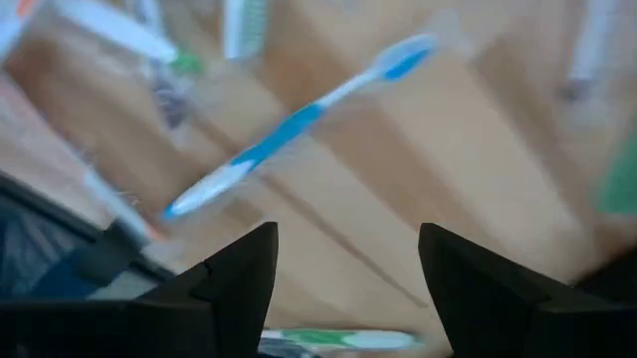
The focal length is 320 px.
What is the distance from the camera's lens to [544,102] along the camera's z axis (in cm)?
19.3

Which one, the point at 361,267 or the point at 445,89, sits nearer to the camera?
the point at 445,89

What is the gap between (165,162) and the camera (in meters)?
0.192

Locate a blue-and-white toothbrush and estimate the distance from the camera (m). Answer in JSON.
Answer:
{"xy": [297, 121], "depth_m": 0.182}

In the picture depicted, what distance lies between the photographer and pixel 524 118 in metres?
0.197

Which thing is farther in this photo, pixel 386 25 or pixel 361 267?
pixel 361 267

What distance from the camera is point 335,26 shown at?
0.541 ft

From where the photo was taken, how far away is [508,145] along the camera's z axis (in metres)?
0.205

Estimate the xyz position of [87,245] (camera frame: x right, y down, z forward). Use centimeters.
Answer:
(-15.2, 4.3, 21.1)

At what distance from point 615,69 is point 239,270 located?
0.238m

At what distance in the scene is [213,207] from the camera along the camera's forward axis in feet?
0.683

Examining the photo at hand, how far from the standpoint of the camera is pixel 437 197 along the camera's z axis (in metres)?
0.218

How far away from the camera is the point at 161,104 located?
176 millimetres

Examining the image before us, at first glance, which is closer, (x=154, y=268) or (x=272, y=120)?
(x=272, y=120)

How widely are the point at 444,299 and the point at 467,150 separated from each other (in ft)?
0.459

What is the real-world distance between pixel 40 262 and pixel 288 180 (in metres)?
0.178

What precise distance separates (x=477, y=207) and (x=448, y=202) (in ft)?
0.073

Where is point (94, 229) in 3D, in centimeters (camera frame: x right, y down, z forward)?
(-14.5, 3.2, 20.8)
